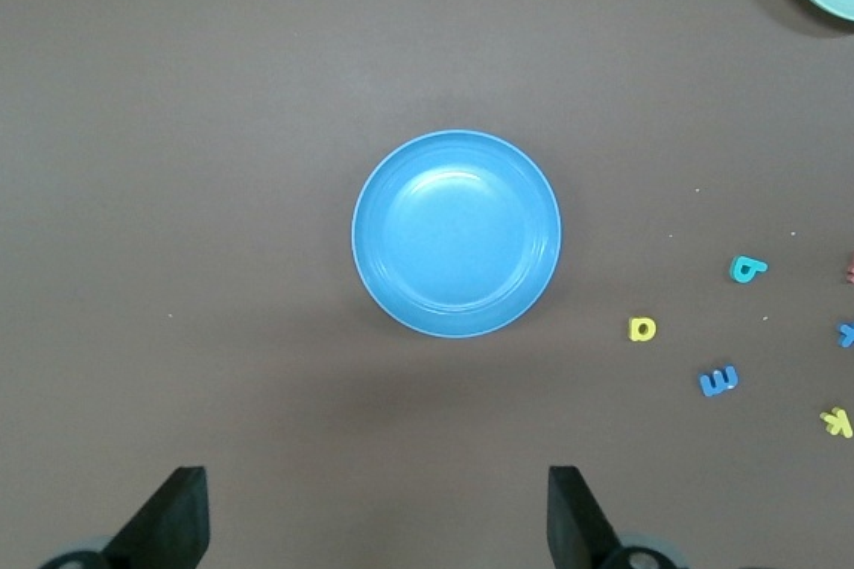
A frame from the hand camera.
Q1. Report the distance the blue plate at (456, 224) lies ahead of the fingertips along the gripper's heading.
1: 24 centimeters
2: 9 centimeters
3: 15 centimeters
4: 40 centimeters
A1. 4: 40 centimeters

Q2. wrist camera: gripper needs up or down to point at the blue plate at (456, 224)?
1: up
2: down
A2. 1: up

Q3. Lateral offset, tool tip to the blue plate at (456, 224)?
1: left by 5 centimeters
2: right by 5 centimeters
A3. 2: right by 5 centimeters

